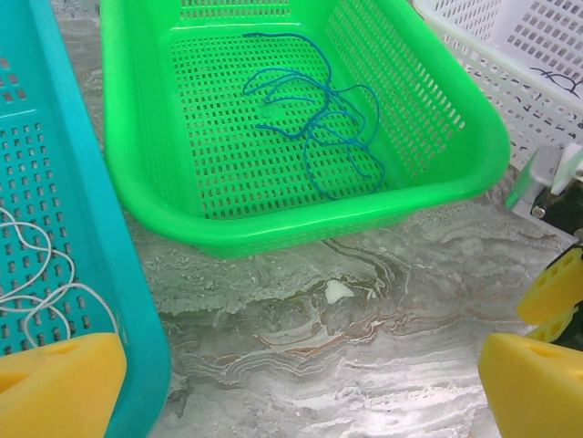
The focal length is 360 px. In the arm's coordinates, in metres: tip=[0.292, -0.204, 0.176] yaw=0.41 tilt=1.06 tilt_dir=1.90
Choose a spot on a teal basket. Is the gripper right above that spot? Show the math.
Teal basket: pixel (137, 301)
Spot straight below the gripper: (265, 421)
Gap right in the image ≈ -0.060 m
Gap up in the image ≈ 0.032 m
Image right, in the arm's axes = (cos(yaw), sin(yaw)) = (cos(0.41), sin(0.41)) = (0.917, 0.399)
Image up, in the arm's axes = (-sin(yaw), cos(yaw)) = (-0.399, 0.917)
Move = gap right × image right + gap up × image up = -0.060 × (0.917, 0.399) + 0.032 × (-0.399, 0.917) = (-0.068, 0.005) m
Target = tip + move = (0.292, -0.204) + (-0.068, 0.005) = (0.224, -0.199) m
Length of the move = √((-0.068)² + 0.005²) = 0.068 m
Lined up (within 0.02 m)? 0.068 ≥ 0.02, so no
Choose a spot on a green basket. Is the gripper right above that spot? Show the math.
Green basket: pixel (301, 224)
Spot straight below the gripper: (265, 421)
Gap right in the image ≈ 0.008 m
Gap up in the image ≈ 0.082 m
Image right, in the arm's axes = (cos(yaw), sin(yaw)) = (cos(0.41), sin(0.41)) = (0.917, 0.399)
Image up, in the arm's axes = (-sin(yaw), cos(yaw)) = (-0.399, 0.917)
Move = gap right × image right + gap up × image up = 0.008 × (0.917, 0.399) + 0.082 × (-0.399, 0.917) = (-0.025, 0.078) m
Target = tip + move = (0.292, -0.204) + (-0.025, 0.078) = (0.267, -0.126) m
Length of the move = √((-0.025)² + 0.078²) = 0.082 m
Lined up (within 0.02 m)? 0.082 ≥ 0.02, so no
